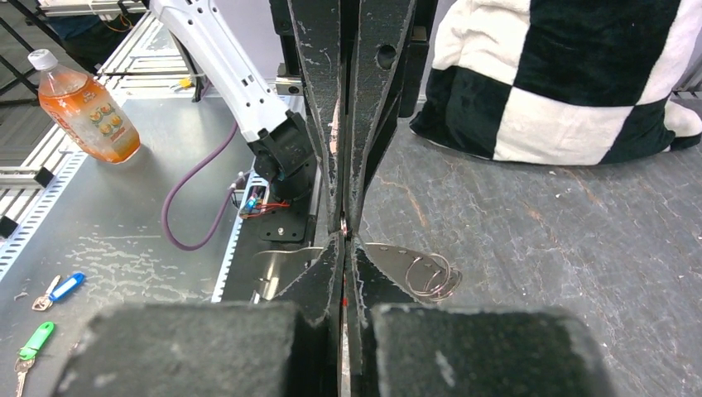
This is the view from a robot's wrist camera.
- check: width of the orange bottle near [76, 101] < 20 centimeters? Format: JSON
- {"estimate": true}
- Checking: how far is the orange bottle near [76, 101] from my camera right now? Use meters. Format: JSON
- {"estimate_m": 0.555}
